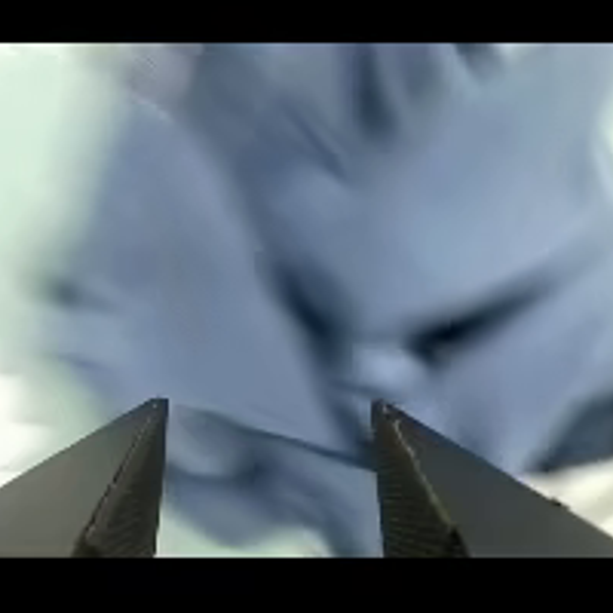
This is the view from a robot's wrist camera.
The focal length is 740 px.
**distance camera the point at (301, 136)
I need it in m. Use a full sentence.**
The camera sees the point at (301, 136) at a depth of 0.308 m.

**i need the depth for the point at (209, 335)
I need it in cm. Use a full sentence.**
From the viewpoint of this photo, the point at (209, 335) is 30.4 cm away.

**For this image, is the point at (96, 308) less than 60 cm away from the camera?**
yes

